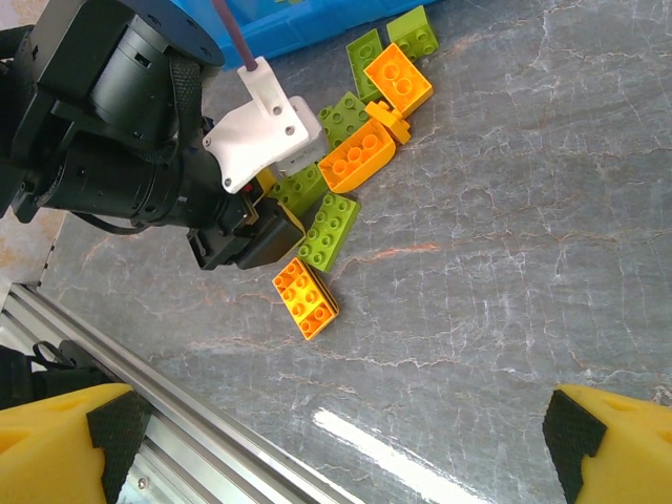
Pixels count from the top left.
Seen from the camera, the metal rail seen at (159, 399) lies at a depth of 0.42 m.
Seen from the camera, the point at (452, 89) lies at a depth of 0.33 m.
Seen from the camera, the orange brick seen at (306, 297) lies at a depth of 0.33 m.
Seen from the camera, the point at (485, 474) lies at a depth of 0.26 m.
